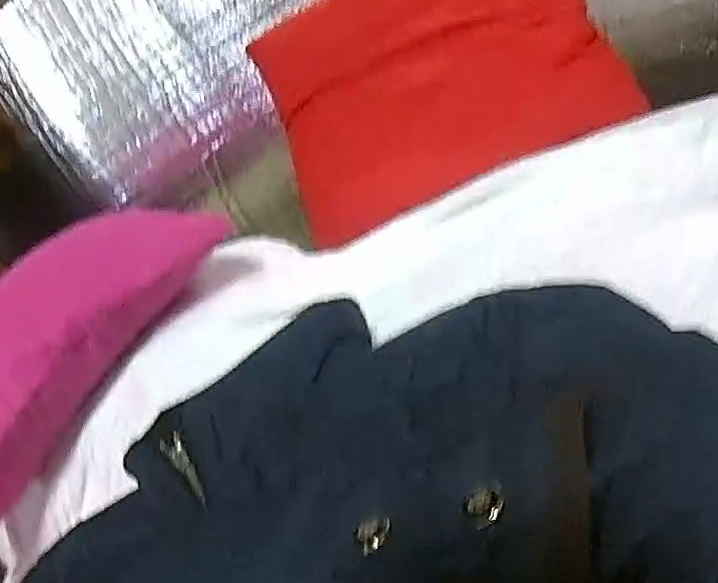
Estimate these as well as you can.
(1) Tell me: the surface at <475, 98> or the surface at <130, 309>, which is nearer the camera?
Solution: The surface at <130, 309>
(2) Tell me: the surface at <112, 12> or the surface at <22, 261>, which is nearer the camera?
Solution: The surface at <22, 261>
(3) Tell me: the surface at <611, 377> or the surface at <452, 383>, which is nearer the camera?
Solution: The surface at <611, 377>
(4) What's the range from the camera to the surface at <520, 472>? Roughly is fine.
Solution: 18cm
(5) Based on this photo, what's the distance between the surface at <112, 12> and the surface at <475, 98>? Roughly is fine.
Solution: 59cm
